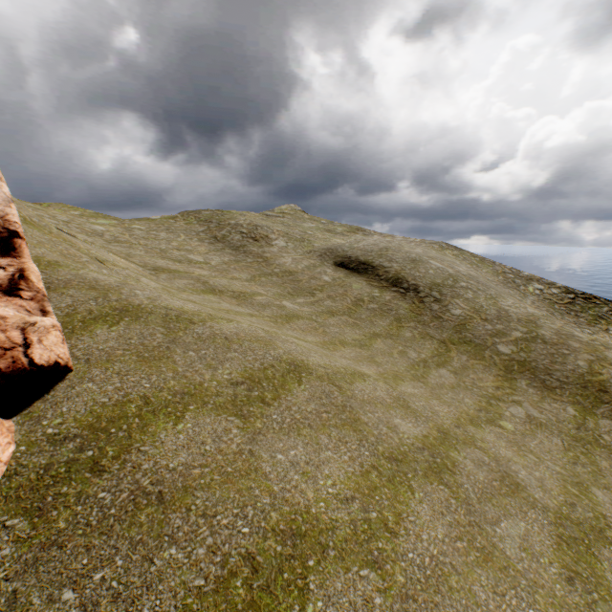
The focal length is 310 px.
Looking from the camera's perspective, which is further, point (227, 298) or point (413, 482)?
point (227, 298)

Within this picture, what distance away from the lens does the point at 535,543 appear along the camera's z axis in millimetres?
6207

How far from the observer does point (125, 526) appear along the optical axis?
12.5 feet

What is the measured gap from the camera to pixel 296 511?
14.8ft

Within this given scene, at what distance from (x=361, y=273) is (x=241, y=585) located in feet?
74.4

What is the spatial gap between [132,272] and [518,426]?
16.4 metres

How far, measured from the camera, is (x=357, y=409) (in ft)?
24.8

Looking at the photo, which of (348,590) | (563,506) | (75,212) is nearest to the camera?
(348,590)

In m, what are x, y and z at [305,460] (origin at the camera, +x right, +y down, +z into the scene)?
(-0.01, 2.78, 5.50)

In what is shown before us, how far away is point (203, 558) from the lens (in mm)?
3670

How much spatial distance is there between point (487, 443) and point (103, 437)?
10315mm

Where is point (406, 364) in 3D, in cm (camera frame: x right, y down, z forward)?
(479, 279, 1454)

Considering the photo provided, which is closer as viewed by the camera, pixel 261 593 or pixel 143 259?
pixel 261 593

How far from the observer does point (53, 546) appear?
3531 millimetres

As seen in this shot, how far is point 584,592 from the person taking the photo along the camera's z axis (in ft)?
18.4

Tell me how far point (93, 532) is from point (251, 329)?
607 centimetres

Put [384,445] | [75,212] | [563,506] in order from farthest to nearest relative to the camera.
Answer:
[75,212] → [563,506] → [384,445]

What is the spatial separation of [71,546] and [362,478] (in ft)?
14.2

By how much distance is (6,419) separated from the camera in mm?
4547

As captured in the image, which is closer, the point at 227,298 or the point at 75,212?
the point at 227,298

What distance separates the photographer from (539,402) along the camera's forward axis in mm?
13812

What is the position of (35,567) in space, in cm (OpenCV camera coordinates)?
(-297, 287, 336)

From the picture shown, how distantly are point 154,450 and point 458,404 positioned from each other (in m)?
11.3
